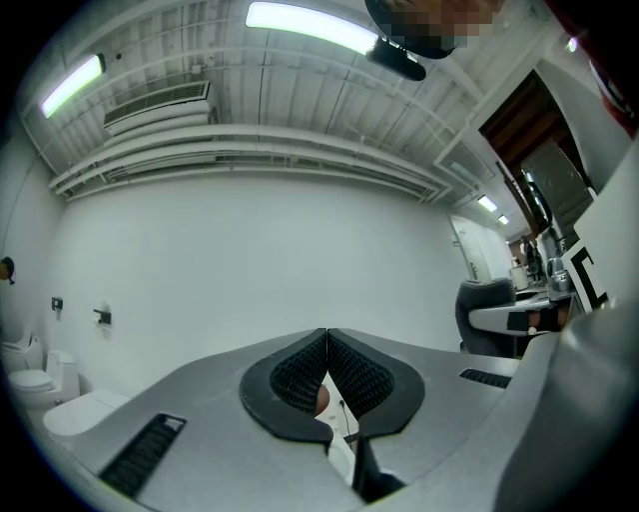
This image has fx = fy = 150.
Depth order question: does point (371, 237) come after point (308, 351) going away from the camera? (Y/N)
Y

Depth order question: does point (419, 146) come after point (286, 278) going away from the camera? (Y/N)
Y

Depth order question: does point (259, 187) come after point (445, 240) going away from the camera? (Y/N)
N

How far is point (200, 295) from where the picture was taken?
Its depth is about 0.91 m.

